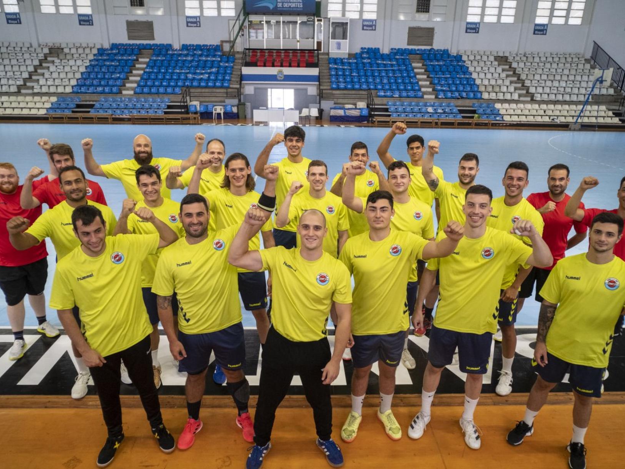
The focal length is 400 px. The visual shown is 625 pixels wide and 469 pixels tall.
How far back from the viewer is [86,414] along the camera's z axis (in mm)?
3758

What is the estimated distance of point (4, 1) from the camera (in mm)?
30754

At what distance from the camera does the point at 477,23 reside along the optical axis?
108 feet

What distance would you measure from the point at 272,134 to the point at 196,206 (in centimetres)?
1822

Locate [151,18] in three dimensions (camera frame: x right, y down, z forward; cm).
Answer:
(-1311, -1755, 3257)

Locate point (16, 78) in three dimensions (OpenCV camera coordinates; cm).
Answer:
(-2177, -1149, 2943)

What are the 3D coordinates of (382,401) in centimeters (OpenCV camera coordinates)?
(64, 154, 369)

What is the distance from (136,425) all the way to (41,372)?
58.1 inches

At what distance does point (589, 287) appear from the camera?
310 centimetres

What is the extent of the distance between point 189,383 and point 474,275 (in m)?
2.60

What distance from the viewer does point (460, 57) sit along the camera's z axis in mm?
33115

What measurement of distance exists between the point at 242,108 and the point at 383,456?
29143 mm

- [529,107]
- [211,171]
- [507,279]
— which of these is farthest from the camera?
[529,107]

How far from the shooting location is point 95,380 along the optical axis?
3.16 m

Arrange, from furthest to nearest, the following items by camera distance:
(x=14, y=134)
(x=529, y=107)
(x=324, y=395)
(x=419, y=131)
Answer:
1. (x=529, y=107)
2. (x=419, y=131)
3. (x=14, y=134)
4. (x=324, y=395)

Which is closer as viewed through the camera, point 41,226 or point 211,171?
point 41,226

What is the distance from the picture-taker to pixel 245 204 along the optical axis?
170 inches

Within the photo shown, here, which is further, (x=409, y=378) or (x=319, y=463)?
(x=409, y=378)

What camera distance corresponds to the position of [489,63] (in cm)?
3284

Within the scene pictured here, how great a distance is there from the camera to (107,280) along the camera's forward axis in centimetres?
311

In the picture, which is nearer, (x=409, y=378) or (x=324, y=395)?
(x=324, y=395)

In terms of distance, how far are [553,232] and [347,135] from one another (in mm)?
17798

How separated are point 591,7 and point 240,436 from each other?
41.5 metres
